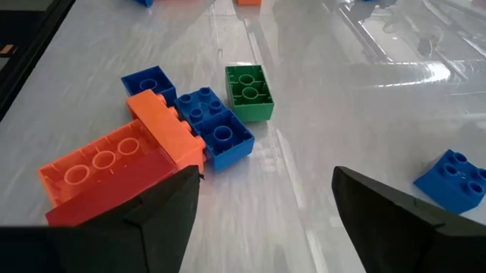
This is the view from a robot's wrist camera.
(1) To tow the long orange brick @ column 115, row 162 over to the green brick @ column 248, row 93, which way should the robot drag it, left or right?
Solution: Right.
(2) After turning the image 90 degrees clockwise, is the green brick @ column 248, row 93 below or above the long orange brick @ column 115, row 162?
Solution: Below.
